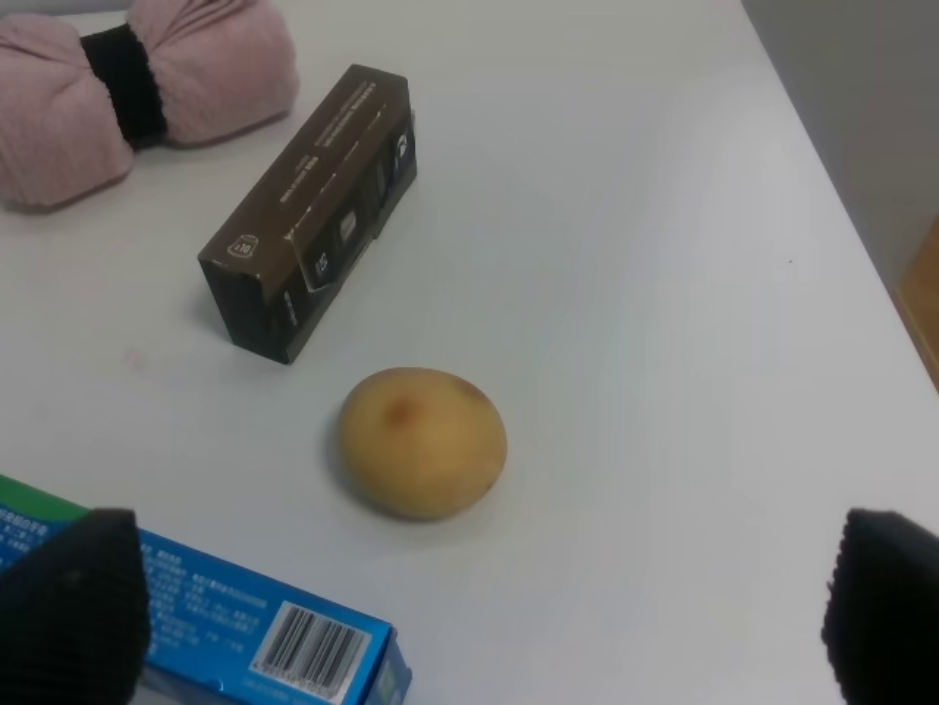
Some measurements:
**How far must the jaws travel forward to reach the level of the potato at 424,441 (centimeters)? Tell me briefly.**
Looking down the gripper's axis, the fingertips are behind the potato at 424,441 by 22.1 cm.

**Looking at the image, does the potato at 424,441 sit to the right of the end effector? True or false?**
false

